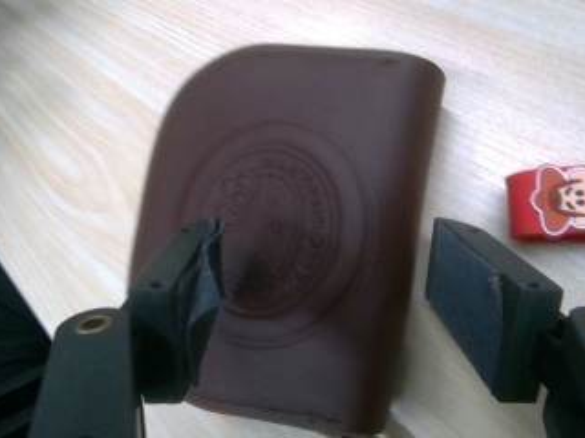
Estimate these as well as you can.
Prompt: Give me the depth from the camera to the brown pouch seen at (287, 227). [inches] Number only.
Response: 4.3

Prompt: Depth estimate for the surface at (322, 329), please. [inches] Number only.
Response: 4.1

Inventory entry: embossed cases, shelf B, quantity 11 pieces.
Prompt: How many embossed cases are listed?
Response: The inventory lists 11 pieces.

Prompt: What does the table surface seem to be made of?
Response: Light wood or wood laminate

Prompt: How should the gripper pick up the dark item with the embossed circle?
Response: Close the jaws gently on its opposite sides so the surface isn't scratched or creased.

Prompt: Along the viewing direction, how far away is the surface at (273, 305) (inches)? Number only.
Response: 4.3

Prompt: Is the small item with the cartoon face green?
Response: No, the item with the cartoon face is red.

